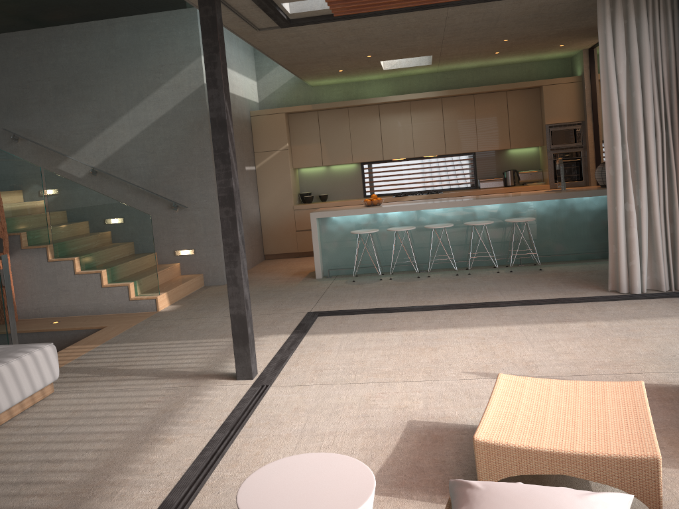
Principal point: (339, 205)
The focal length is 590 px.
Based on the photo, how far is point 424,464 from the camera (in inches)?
112

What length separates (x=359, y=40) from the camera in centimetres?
696

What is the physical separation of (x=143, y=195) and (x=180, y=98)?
144 centimetres

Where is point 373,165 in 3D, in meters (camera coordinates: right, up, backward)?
(0.61, 0.72, -10.51)

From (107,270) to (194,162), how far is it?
6.30 ft

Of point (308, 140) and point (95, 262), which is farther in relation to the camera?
point (308, 140)

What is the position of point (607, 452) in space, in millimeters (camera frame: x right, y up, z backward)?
(1032, -953, -2261)

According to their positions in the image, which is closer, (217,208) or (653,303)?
(653,303)

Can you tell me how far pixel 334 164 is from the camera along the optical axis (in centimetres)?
1008

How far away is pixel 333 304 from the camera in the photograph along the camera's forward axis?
6.32 m

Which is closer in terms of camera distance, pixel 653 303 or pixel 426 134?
pixel 653 303

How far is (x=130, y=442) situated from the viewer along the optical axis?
3339 mm

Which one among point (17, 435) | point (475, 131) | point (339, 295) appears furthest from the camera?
point (475, 131)

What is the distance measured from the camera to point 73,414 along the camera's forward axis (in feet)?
12.6

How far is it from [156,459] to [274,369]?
1362mm

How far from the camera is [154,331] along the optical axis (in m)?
5.86

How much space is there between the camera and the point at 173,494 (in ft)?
8.97

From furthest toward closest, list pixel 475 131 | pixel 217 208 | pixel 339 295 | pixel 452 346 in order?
1. pixel 475 131
2. pixel 217 208
3. pixel 339 295
4. pixel 452 346

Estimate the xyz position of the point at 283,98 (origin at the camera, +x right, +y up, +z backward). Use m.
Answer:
(-1.00, 1.92, -10.50)

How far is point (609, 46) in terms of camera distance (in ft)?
18.2

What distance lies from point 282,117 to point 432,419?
286 inches

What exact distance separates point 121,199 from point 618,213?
6.32 meters

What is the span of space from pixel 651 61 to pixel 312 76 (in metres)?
5.11
